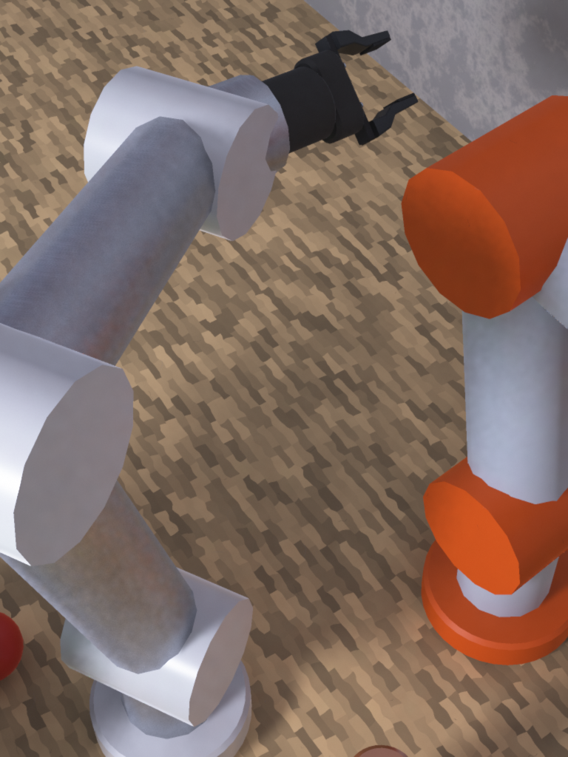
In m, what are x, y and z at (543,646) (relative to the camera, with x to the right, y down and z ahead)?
(0.224, 0.232, 1.057)

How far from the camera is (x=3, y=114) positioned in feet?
5.261

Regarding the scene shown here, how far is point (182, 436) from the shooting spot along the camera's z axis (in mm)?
1247

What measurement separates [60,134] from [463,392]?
64.9cm

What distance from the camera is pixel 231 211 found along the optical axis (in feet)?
2.928

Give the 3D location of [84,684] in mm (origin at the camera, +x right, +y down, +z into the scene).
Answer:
(-174, 268, 1069)

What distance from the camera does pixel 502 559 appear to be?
0.955 meters

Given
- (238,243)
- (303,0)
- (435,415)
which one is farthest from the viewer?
(303,0)

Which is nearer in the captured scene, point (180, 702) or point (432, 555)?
point (180, 702)

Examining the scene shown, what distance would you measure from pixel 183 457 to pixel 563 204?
57.4cm

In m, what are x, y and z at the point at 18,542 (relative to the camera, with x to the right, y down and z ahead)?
(-0.121, 0.075, 0.557)

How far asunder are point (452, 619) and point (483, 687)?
0.065 meters

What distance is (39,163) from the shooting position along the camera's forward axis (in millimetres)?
1536

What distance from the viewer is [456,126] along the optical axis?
1.566m

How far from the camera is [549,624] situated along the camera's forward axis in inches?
41.79

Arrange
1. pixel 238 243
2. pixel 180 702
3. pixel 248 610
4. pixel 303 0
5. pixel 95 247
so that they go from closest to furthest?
pixel 95 247 < pixel 180 702 < pixel 248 610 < pixel 238 243 < pixel 303 0

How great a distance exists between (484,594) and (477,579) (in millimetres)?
52

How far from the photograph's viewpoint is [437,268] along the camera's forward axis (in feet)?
2.702

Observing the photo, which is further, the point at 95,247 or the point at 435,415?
the point at 435,415

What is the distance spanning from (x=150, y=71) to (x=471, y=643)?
0.549m

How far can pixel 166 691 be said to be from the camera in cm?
89.3

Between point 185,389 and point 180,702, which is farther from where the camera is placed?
point 185,389

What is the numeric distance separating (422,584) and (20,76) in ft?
3.104
